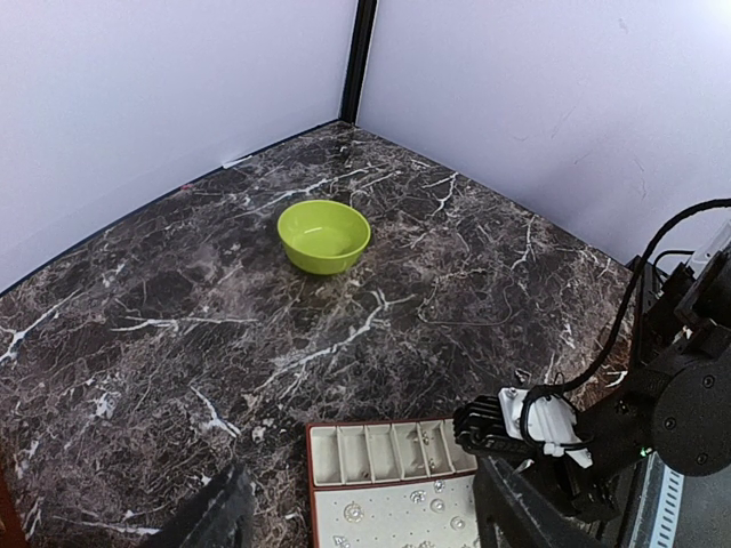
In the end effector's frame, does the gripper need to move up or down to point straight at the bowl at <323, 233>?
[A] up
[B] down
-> B
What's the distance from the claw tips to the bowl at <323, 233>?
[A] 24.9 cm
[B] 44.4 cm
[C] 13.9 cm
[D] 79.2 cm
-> B
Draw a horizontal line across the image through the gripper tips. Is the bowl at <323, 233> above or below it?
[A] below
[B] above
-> B
